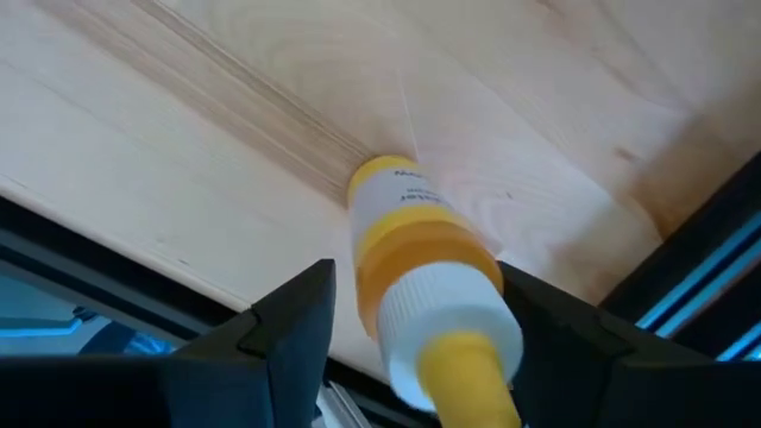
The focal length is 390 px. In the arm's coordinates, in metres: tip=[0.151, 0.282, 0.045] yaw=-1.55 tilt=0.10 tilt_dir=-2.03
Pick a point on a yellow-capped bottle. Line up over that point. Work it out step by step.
Yellow-capped bottle: at (422, 279)
Going straight down, the gripper lands at: (390, 199)
Offset right in the picture ≈ -0.005 m, after correcting for the viewing angle (in raw pixels, the point is right of the landing spot)
Offset up in the picture ≈ 0.018 m, after correcting for the viewing angle (in raw pixels, the point is below the landing spot)
Picture right, in the arm's axes = (cos(yaw), sin(yaw)) = (cos(-1.55), sin(-1.55)) = (0.021, -1.000)
Picture up, in the arm's axes = (-sin(yaw), cos(yaw)) = (1.000, 0.021)
Move = offset right × picture right + offset up × picture up = -0.005 × (0.021, -1.000) + 0.018 × (1.000, 0.021) = (0.018, 0.005) m
Target = tip + move = (0.151, 0.282) + (0.018, 0.005) = (0.169, 0.287) m
Length of the move = √(0.018² + 0.005²) = 0.019 m
Lined up before the move (within 0.02 m)? 0.019 < 0.02, so yes
